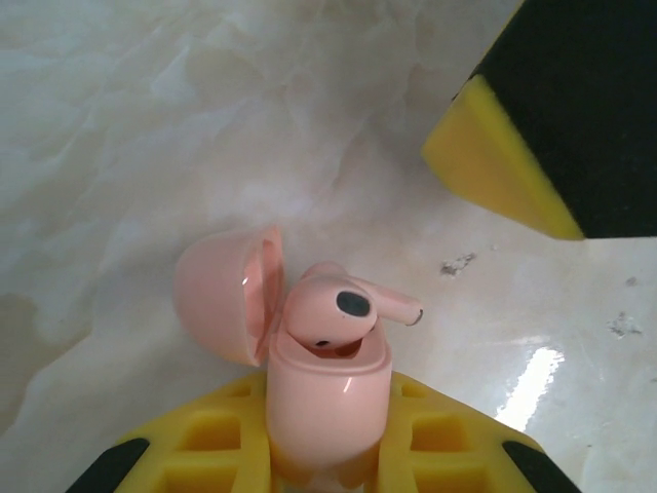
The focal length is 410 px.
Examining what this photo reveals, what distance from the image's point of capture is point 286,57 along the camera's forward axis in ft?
0.451

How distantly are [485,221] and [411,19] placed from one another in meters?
0.081

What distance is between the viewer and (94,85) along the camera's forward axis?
12.6 centimetres

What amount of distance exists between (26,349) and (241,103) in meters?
0.093

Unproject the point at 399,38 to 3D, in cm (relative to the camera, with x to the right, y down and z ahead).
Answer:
(2.8, -7.7, 14.5)

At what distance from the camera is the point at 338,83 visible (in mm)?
137

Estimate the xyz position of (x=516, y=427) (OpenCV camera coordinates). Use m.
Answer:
(0.054, 0.049, 0.111)

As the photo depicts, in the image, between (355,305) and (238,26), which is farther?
(238,26)

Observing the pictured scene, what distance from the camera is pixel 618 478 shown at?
110 millimetres

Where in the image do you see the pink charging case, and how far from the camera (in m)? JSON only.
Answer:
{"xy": [326, 395], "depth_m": 0.058}

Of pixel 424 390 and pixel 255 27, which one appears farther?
pixel 255 27

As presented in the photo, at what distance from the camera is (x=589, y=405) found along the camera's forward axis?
115 mm

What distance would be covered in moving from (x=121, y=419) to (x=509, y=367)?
10.6 cm

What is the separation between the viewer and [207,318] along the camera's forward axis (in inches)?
2.58

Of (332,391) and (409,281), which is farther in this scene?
(409,281)

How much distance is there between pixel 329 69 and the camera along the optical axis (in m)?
0.138

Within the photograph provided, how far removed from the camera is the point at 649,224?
64mm

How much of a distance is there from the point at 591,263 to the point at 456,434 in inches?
3.61
